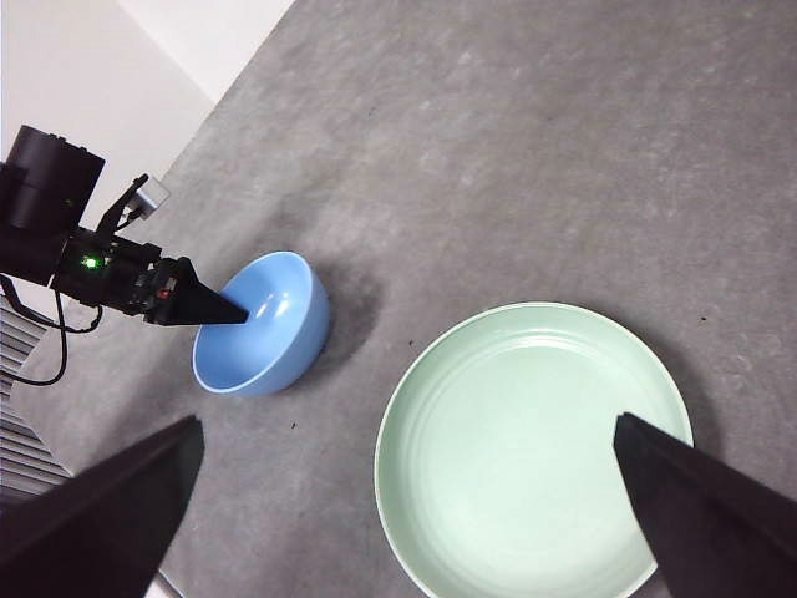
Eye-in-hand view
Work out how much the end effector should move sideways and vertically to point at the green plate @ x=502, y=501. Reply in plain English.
Slide 58 mm to the right and 175 mm down.
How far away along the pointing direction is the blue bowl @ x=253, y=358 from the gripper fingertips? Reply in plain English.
Estimated 355 mm.
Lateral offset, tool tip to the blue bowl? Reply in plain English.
Around 142 mm to the left.
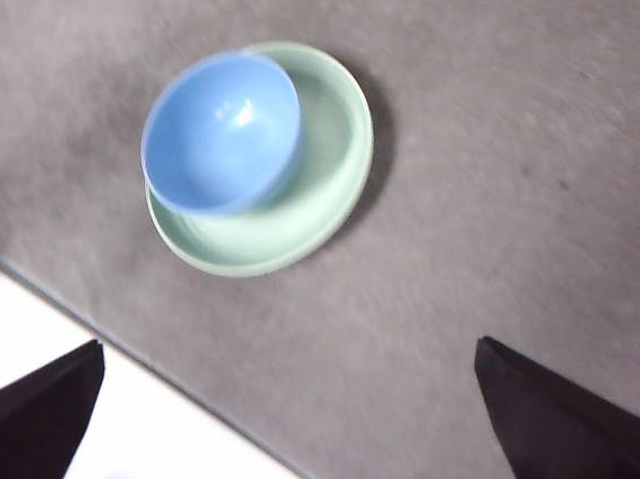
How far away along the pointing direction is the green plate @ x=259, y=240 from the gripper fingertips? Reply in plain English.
Estimated 269 mm.
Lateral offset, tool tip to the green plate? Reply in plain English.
Around 24 mm to the left.
